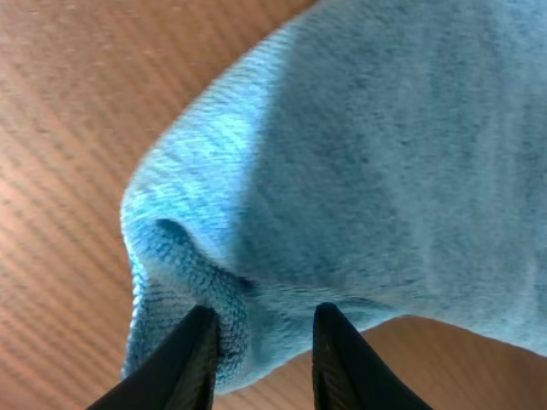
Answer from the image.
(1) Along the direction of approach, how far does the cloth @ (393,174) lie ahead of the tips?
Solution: 2.8 centimeters.
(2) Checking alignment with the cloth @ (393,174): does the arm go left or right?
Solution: Right.
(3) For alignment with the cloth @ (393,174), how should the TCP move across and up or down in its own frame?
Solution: 3.5 centimeters right, 3.0 centimeters up.
